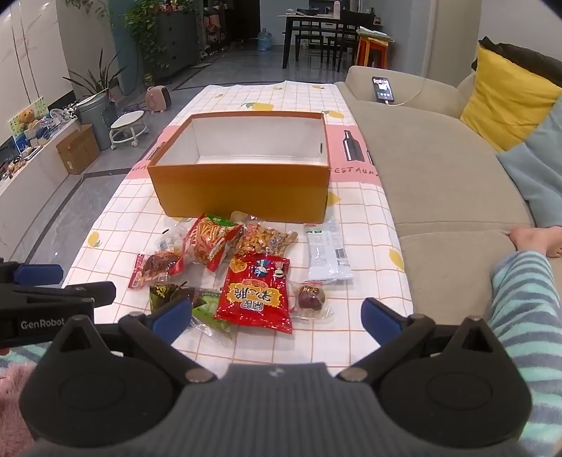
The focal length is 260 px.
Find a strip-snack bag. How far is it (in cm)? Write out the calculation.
Position in the image: (252, 298)
Endpoints: (224, 284), (287, 295)
Apparent size = √((287 − 224)² + (295 − 284)²) = 64 px
Physical size ≈ 7.7 cm
Distance = focal length × physical size ÷ apparent size = 260 × 7.7 ÷ 64 = 31.3 cm
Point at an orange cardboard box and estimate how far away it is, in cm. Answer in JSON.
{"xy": [287, 143], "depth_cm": 55.3}
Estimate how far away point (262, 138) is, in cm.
55.0
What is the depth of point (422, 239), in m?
0.433
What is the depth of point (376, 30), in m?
2.272
